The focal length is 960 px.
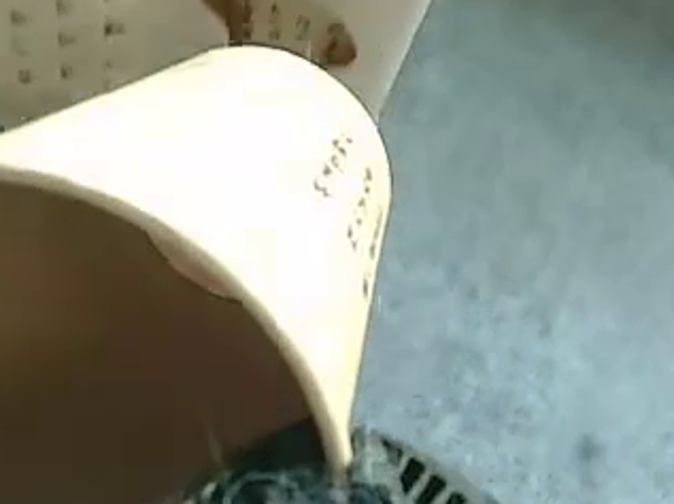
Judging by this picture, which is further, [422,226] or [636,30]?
[636,30]

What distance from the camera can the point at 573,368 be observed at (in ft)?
1.205

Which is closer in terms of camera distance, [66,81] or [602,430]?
[66,81]

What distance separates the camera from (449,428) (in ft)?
1.134

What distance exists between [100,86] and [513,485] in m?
0.197

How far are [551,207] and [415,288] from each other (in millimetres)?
75

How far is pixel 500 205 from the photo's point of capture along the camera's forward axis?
0.393m

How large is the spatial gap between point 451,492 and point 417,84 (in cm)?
32.0

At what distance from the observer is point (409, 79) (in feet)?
1.350

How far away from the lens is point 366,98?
27.6 centimetres

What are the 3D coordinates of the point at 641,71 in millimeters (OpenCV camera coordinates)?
(143, -85, 443)

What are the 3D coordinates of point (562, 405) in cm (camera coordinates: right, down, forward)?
(8.6, 5.8, 36.0)

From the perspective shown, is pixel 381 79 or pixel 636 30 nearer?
pixel 381 79

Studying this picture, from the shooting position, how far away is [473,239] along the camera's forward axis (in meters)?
0.384

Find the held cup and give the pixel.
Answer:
[100, 326]

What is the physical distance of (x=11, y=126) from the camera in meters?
0.353

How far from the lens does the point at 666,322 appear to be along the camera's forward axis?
1.268ft

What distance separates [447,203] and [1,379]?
253 mm
